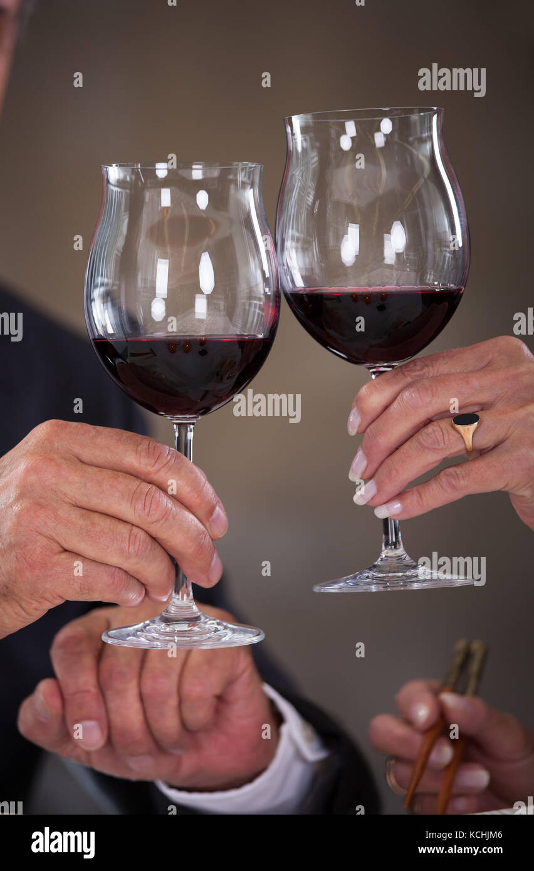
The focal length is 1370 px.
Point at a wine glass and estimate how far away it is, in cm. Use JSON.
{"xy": [373, 260], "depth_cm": 63.0}
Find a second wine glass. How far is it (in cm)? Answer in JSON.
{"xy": [182, 323], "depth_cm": 61.3}
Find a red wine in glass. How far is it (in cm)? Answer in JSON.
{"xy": [183, 368], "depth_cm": 62.8}
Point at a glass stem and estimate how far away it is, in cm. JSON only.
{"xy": [180, 581], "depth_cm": 67.5}
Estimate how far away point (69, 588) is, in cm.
69.2
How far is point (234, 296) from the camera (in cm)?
61.5
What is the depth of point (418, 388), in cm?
68.2
